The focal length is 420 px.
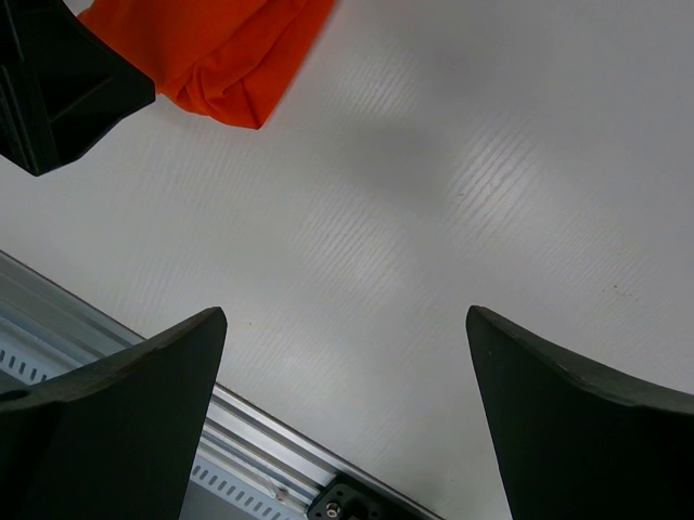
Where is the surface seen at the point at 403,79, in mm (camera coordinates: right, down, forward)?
(35, -117, 265)

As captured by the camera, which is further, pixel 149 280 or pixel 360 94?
pixel 149 280

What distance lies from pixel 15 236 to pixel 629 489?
1.443 feet

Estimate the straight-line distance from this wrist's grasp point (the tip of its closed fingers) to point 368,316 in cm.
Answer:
18.6

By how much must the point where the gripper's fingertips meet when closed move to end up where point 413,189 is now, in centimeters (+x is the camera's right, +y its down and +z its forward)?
(4.6, -7.0, 14.0)

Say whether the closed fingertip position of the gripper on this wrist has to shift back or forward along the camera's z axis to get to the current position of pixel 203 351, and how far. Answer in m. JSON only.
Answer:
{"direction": "back", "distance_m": 0.019}

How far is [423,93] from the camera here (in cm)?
26.6

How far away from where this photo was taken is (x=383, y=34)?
0.257m

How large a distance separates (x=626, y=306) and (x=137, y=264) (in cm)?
37.7

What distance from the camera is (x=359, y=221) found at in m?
0.304

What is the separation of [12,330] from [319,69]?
1.216 ft

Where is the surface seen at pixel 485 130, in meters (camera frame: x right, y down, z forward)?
(0.087, -0.087, 0.269)

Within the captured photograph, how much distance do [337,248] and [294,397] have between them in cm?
14.9

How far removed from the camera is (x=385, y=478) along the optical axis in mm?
399

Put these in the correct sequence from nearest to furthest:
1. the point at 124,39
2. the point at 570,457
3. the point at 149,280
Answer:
the point at 570,457
the point at 124,39
the point at 149,280

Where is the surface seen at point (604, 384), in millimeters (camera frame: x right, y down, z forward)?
(49, 23, 81)

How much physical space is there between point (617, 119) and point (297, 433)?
13.88 inches

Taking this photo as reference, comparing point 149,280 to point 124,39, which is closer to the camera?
point 124,39

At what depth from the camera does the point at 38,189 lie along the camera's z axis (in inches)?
13.16

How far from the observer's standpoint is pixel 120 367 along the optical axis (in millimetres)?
92

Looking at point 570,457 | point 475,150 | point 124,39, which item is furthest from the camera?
point 475,150

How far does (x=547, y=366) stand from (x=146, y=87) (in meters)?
0.227

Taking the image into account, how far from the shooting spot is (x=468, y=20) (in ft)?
0.813

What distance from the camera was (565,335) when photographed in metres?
0.315

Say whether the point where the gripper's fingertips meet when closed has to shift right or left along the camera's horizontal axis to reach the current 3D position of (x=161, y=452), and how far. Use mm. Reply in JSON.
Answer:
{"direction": "left", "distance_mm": 44}

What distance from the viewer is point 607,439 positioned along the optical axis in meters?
0.070
